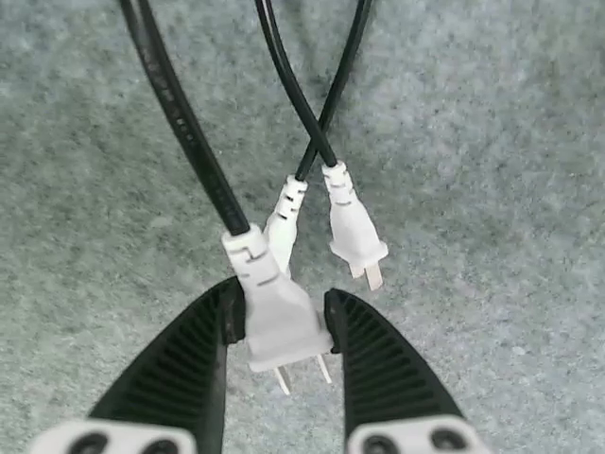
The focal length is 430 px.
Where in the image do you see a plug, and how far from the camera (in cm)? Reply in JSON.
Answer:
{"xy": [279, 326], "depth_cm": 12.1}

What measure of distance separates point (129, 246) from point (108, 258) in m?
0.011

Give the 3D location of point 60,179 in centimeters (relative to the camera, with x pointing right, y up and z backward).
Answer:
(-9.4, 1.8, -16.1)

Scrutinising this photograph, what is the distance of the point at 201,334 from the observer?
10.5 cm

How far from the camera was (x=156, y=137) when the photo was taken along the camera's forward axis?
158 mm

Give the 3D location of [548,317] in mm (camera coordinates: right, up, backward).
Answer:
(120, -45, -217)

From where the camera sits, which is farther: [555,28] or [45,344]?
[45,344]

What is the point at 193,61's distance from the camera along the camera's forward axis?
150mm

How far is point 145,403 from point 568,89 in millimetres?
183

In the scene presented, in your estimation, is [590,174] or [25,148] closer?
[25,148]

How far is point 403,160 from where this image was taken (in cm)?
17.3

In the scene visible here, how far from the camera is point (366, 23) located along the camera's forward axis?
151 mm

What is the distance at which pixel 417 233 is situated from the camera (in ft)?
0.616

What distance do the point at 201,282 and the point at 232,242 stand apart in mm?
79

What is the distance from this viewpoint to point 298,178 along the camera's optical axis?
164 millimetres

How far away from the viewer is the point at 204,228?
0.575 ft

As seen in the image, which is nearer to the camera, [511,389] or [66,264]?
[66,264]
